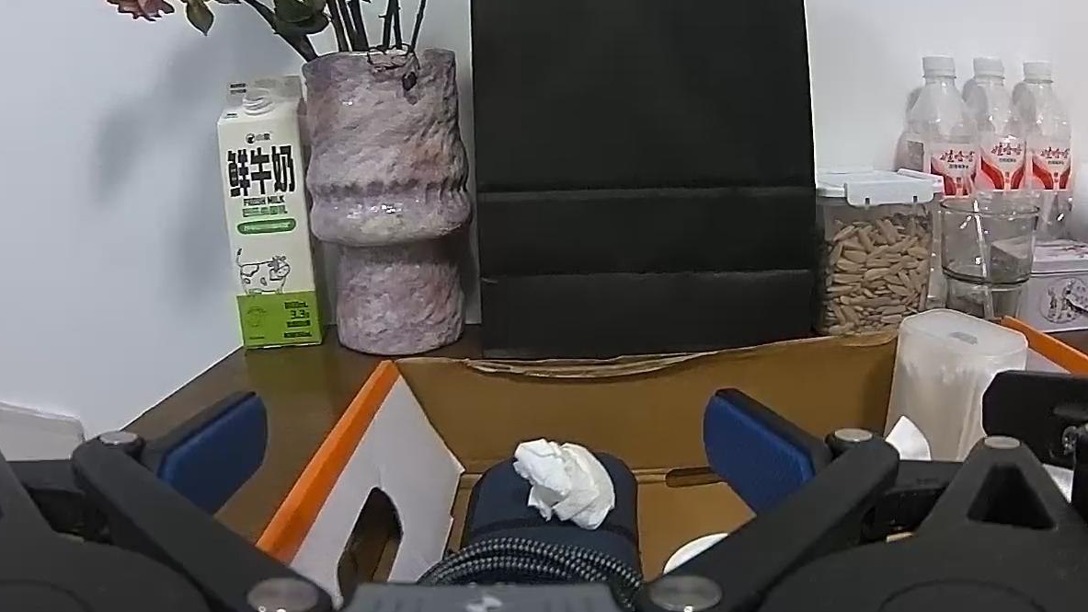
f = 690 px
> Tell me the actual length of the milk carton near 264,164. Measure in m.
It measures roughly 0.234 m.
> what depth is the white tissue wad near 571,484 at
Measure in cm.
It's about 24.1 cm away.
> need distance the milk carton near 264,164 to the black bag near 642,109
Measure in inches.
That's roughly 12.5 in.
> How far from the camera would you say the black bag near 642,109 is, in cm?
I'd say 49.7 cm.
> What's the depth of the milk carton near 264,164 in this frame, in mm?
569 mm or so.
